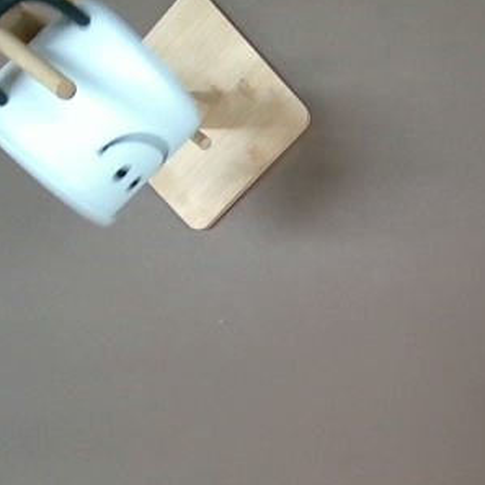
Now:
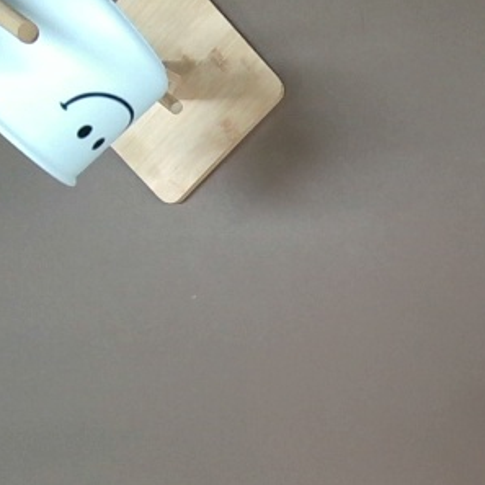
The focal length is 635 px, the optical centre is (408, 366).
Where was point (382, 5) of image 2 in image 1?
[408, 33]
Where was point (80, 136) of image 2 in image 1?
[117, 178]
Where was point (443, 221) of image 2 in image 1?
[467, 246]
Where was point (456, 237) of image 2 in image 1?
[480, 262]
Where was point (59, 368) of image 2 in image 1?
[90, 389]
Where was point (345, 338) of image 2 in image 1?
[369, 362]
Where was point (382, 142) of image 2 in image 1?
[407, 168]
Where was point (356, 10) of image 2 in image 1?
[382, 38]
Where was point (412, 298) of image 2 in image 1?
[436, 322]
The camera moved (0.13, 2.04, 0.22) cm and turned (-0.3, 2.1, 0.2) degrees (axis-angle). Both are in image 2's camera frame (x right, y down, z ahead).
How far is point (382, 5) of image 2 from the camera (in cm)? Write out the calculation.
In image 1: (408, 33)
Lens distortion: small
Corrected for the turn = (408, 33) rotated by (0.3, -2.1, -0.2) degrees = (384, 29)
Disparity in y = 29 - 5 = 24 px
Pixels from centre = 29 - 366 = -337 px
Depth = (focal length * move down - pixels from centre * move ahead) / disparity = (635 * 2.04 - (-337) * 0.22) / 24 = (1295.4 - (-74.14)) / 24 = 1369.54 / 24 = 57.1 cm
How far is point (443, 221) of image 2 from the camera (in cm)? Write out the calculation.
In image 1: (467, 246)
Lens distortion: small
Corrected for the turn = (467, 246) rotated by (0.3, -2.1, -0.2) degrees = (443, 243)
Disparity in y = 243 - 221 = 22 px
Pixels from centre = 243 - 366 = -123 px
Depth = (focal length * move down - pixels from centre * move ahead) / disparity = (635 * 2.04 - (-123) * 0.22) / 22 = (1295.4 - (-27.06)) / 22 = 1322.46 / 22 = 60.1 cm
